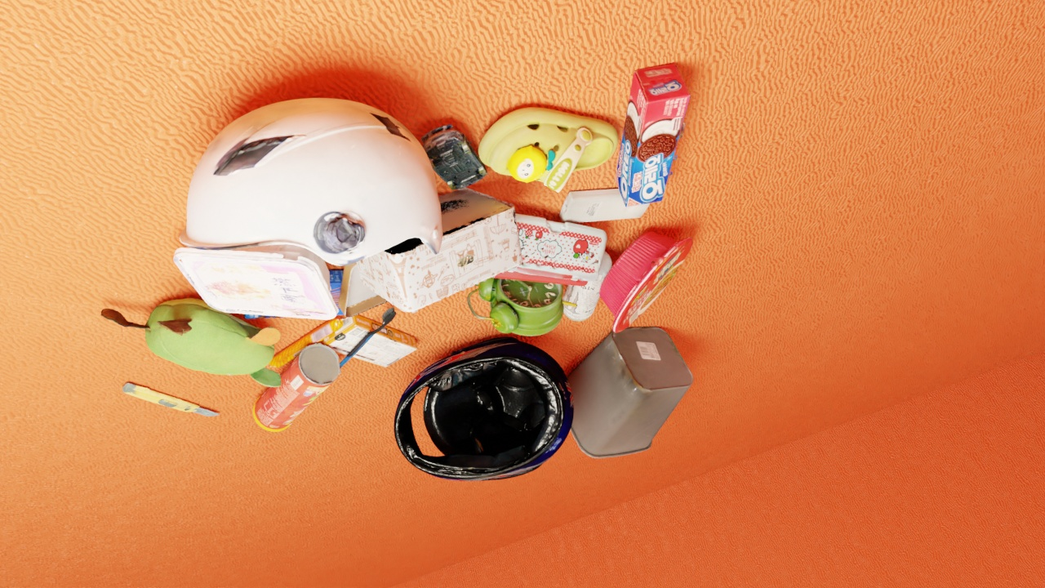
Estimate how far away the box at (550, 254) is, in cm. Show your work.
Edges: (515, 221), (607, 238)
True size ≈ 13.6 cm
Size in pixels = √((607 − 515)² + (238 − 221)²) = 94 px
Focal length ≈ 750 px
Distance from the camera = focal length × true size ÷ size in pixels = 750 × 13.6 ÷ 94 = 108.5 cm
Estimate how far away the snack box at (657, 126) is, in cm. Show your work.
Edges: (666, 64), (639, 204)
True size ≈ 18.5 cm
Size in pixels = √((666 − 639)² + (204 − 64)²) = 143 px
Distance from the camera = focal length × true size ÷ size in pixels = 750 × 18.5 ÷ 143 = 97.0 cm
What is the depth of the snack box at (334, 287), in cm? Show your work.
Edges: (243, 316), (343, 312)
True size ≈ 14.1 cm
Size in pixels = √((343 − 243)² + (316 − 312)²) = 100 px
Distance from the camera = focal length × true size ÷ size in pixels = 750 × 14.1 ÷ 100 = 105.8 cm
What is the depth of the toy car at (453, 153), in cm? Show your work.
Edges: (434, 129), (470, 185)
True size ≈ 8.1 cm
Size in pixels = √((470 − 434)² + (185 − 129)²) = 67 px
Distance from the camera = focal length × true size ÷ size in pixels = 750 × 8.1 ÷ 67 = 90.7 cm
